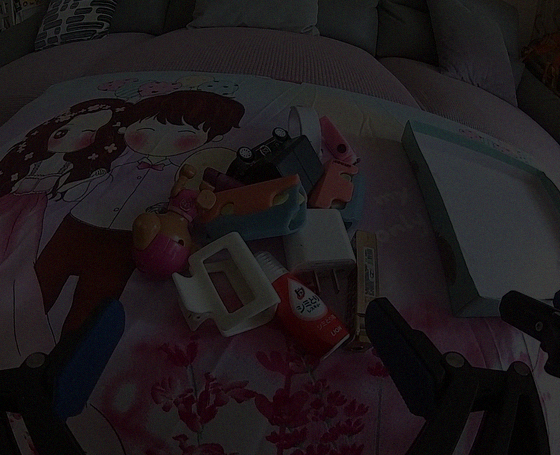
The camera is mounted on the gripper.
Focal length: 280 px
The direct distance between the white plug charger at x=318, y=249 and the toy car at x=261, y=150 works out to 99 millimeters.
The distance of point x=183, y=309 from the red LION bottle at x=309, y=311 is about 72 millimeters.
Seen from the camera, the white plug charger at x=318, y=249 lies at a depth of 170 millimeters.
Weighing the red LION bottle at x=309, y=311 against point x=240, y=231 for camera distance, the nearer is the red LION bottle at x=309, y=311.
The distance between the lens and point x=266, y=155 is 215 millimeters.
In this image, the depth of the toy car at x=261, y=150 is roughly 222 millimeters.
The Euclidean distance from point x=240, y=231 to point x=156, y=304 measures 68 millimeters.
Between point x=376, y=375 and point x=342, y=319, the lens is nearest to point x=376, y=375.
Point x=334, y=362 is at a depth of 146 millimeters.
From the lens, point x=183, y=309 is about 152 millimeters away.
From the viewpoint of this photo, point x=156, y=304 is 152 millimeters away.
